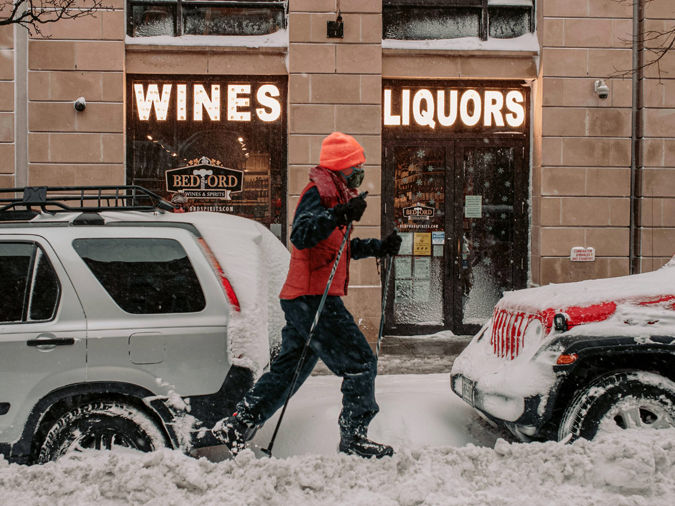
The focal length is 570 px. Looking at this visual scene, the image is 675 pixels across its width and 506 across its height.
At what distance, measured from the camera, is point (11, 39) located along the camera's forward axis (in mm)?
7758

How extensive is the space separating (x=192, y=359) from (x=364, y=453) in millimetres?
1117

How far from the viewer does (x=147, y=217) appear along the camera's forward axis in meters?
3.45

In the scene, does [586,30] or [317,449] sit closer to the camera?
[317,449]

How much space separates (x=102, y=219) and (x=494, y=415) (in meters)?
2.59

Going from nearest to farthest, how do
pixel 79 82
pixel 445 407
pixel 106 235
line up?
pixel 106 235
pixel 445 407
pixel 79 82

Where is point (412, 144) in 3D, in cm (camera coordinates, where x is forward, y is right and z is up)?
(852, 111, 161)

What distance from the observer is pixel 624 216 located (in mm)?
8312

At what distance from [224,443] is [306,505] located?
2.13ft

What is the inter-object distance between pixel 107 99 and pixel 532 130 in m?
6.13

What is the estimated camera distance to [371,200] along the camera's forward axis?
8047 mm

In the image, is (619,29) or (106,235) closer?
(106,235)

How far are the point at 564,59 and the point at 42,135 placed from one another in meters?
7.41

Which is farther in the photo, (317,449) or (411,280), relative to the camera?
(411,280)

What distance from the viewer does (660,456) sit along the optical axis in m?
3.00

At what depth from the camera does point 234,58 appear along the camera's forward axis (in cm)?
818

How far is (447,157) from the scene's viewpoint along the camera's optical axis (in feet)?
27.9

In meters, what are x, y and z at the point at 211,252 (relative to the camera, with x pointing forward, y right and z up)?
(3.25, -0.71, 0.00)

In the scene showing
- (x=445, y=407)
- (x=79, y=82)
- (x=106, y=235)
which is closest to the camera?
(x=106, y=235)

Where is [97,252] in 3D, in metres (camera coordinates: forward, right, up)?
(3.20, -1.34, 0.00)

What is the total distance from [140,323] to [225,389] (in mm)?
581

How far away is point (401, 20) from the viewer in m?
8.43

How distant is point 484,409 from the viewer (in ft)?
11.8
